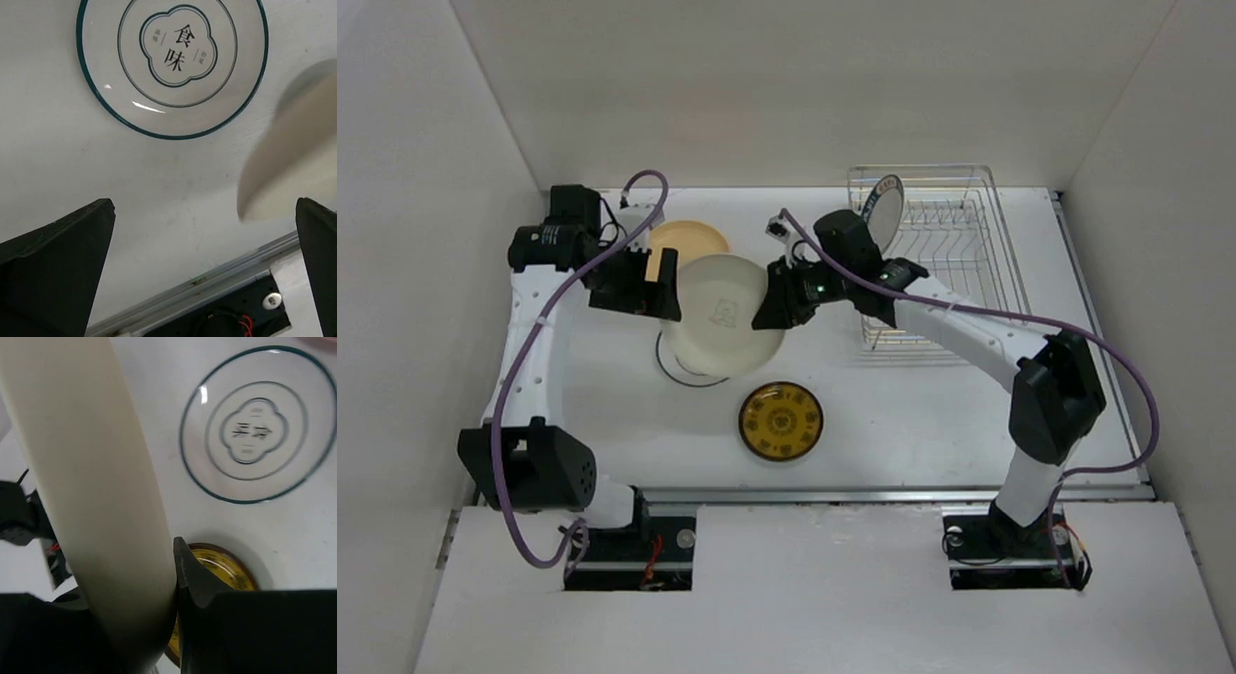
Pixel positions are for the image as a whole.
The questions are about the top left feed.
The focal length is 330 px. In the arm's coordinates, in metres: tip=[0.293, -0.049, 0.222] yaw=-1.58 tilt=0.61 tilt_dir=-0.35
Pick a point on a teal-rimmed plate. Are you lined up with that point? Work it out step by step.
Teal-rimmed plate: at (171, 48)
Going straight down, the gripper lands at: (165, 127)
Offset right in the picture ~ 0.010 m
Offset up in the picture ~ 0.076 m
Picture right, in the arm's axes = (cos(yaw), sin(yaw)) = (cos(-1.58), sin(-1.58)) = (-0.009, -1.000)
Picture up, in the arm's axes = (-sin(yaw), cos(yaw)) = (1.000, -0.009)
Move = offset right * picture right + offset up * picture up = 0.010 * (-0.009, -1.000) + 0.076 * (1.000, -0.009) = (0.076, -0.011) m
Goal = tip + move = (0.293, -0.049) + (0.076, -0.011) = (0.369, -0.060) m
Distance to move = sqrt(0.076**2 + (-0.011)**2) = 0.077 m
Lined up (within 0.02 m)? 0.077 >= 0.02, so no
